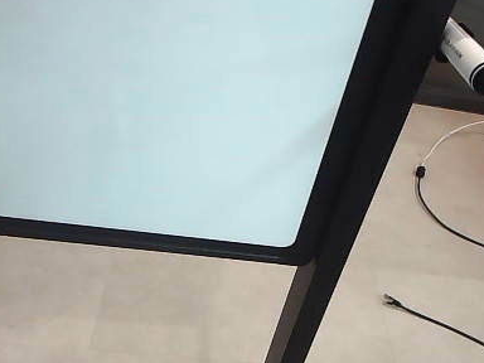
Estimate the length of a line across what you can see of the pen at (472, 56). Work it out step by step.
True size: about 1.7 cm
Endpoints: (458, 71), (483, 46)
Size in pixels = sqrt((483 - 458)^2 + (71 - 46)^2) = 35 px
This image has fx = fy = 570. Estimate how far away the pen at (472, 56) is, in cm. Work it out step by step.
Distance = focal length * true size / size in pixels = 570 * 1.7 / 35 = 27.7 cm
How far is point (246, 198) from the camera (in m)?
0.378
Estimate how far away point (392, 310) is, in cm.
133.3
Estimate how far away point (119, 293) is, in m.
1.242
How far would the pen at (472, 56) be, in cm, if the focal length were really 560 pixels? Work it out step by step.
Distance = focal length * true size / size in pixels = 560 * 1.7 / 35 = 27.2 cm
